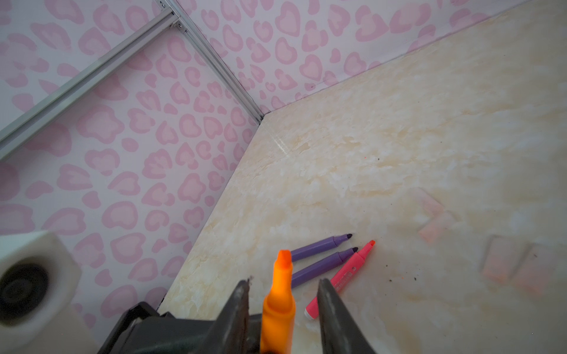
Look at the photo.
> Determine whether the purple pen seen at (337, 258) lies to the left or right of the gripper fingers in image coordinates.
right
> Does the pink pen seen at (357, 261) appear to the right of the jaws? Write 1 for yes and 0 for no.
1
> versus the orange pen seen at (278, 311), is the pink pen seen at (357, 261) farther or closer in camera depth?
farther
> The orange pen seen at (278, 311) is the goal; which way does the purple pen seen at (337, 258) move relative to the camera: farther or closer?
closer
